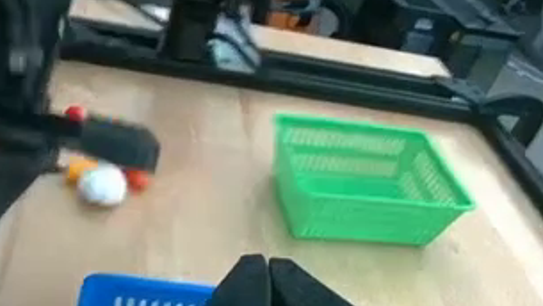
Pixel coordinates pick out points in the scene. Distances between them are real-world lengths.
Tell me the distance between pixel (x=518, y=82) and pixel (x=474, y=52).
~1063 millimetres
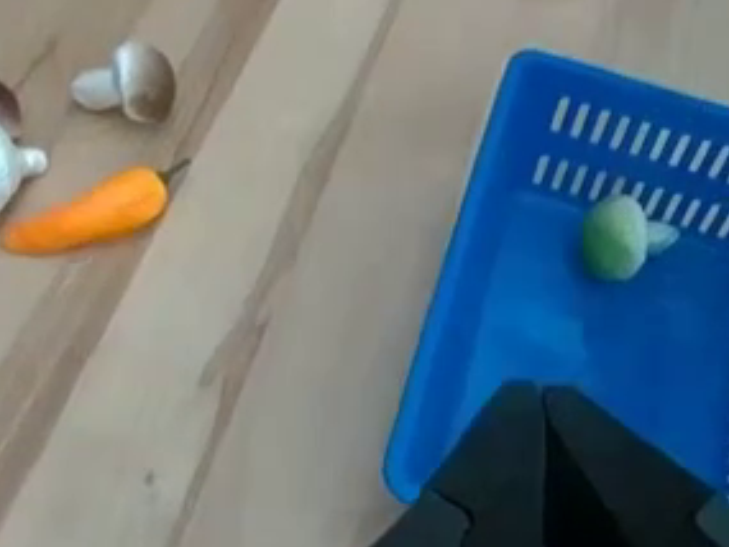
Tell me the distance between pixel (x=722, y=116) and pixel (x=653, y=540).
~224 millimetres
